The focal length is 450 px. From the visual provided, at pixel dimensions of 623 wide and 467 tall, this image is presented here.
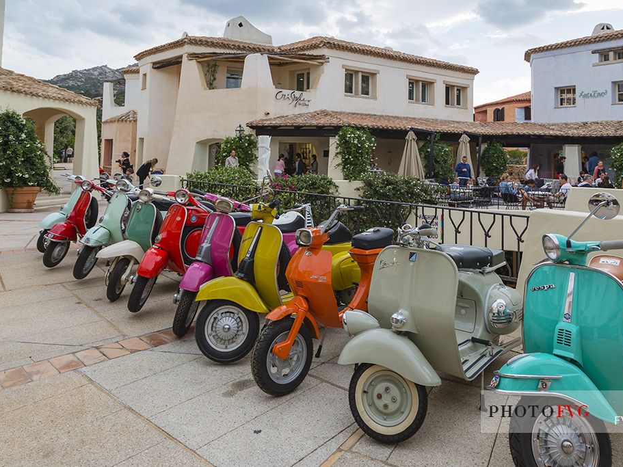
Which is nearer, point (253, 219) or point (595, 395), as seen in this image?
point (595, 395)

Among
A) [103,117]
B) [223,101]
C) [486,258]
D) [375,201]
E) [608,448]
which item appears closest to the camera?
[608,448]

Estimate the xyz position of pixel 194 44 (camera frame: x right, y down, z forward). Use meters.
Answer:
(-5.13, -8.33, 20.16)

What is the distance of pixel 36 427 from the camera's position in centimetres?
281

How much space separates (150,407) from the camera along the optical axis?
306 centimetres

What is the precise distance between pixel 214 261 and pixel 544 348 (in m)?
2.90

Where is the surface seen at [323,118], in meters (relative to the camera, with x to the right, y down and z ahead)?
(0.47, -4.55, 17.98)

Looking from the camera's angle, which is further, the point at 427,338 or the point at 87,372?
the point at 87,372

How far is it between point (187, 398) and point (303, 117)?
16496mm

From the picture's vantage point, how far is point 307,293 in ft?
10.8

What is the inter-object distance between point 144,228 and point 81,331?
1382 mm

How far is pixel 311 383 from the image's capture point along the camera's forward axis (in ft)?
11.1

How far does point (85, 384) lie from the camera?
3383 millimetres

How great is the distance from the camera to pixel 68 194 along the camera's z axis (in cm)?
1837

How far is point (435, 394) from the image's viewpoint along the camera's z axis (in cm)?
317

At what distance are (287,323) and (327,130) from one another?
15.0 m

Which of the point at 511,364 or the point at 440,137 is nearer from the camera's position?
the point at 511,364

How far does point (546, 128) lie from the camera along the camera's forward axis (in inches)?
870

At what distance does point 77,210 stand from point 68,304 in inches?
77.0

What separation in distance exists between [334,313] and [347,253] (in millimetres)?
852

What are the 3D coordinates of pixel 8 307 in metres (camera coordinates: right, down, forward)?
(-3.34, 0.81, 5.13)

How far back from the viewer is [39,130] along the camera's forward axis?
62.9 feet

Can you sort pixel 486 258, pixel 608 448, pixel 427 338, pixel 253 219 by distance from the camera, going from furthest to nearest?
pixel 253 219 → pixel 486 258 → pixel 427 338 → pixel 608 448
